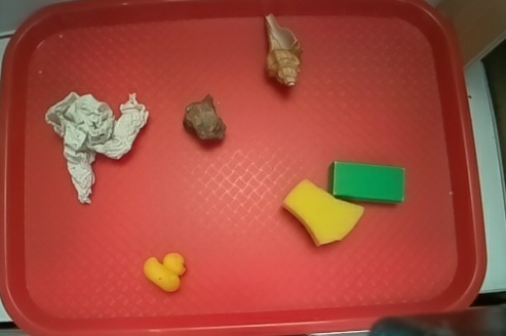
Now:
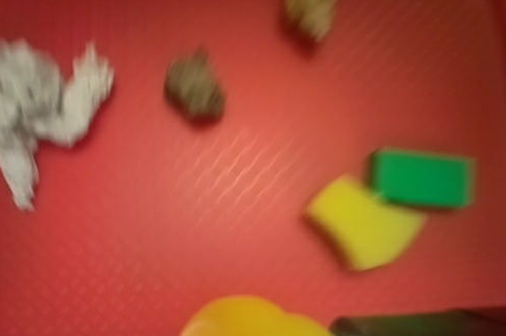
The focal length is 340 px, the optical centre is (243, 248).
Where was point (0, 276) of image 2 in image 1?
[65, 251]
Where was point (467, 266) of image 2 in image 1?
[408, 247]
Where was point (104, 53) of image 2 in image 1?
[141, 98]
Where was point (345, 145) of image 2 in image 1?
[312, 159]
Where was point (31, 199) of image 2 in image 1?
[89, 196]
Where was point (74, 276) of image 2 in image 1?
[118, 251]
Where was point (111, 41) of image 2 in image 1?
[146, 89]
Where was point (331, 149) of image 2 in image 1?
[301, 161]
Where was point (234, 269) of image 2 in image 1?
[231, 247]
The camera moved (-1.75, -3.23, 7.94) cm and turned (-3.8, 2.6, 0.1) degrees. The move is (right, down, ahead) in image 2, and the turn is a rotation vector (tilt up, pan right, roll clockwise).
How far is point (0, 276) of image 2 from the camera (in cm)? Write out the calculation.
Same point in image 1: (65, 251)
Lens distortion: too large to triangulate
Estimated depth: about 19.5 cm
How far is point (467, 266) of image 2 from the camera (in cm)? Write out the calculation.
Same point in image 1: (408, 247)
Lens distortion: too large to triangulate
Estimated depth: about 21.5 cm
